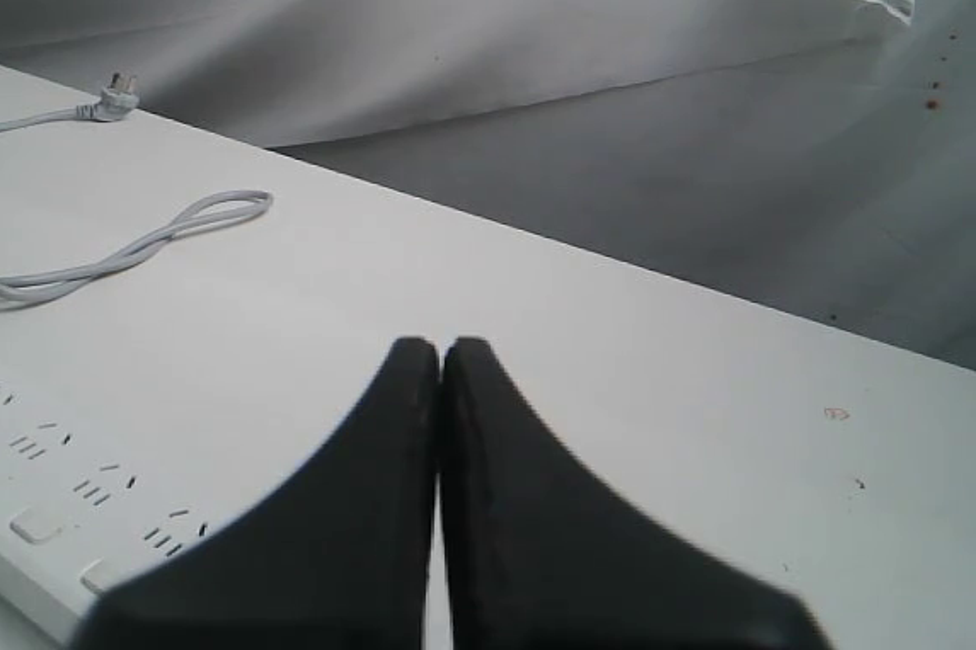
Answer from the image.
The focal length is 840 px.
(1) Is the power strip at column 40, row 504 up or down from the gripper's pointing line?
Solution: Move down.
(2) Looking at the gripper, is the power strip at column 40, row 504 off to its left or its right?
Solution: Left!
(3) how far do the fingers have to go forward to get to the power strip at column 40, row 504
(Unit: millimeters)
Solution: Estimated 177 millimeters.
